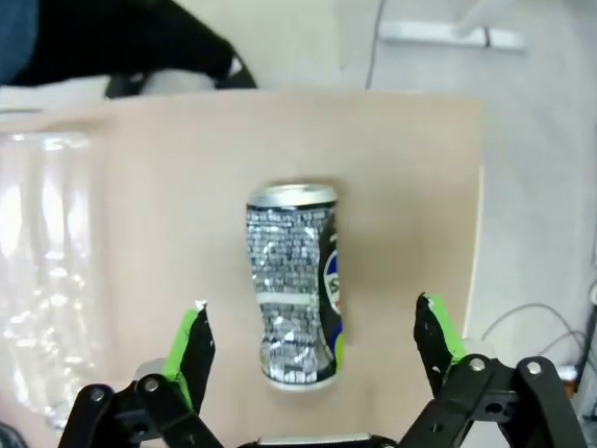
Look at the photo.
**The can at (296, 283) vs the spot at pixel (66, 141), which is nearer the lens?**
The can at (296, 283)

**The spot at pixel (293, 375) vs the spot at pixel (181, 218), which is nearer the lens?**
The spot at pixel (293, 375)

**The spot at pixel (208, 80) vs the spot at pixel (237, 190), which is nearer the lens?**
The spot at pixel (237, 190)

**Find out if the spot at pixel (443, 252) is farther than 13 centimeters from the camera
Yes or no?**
Yes

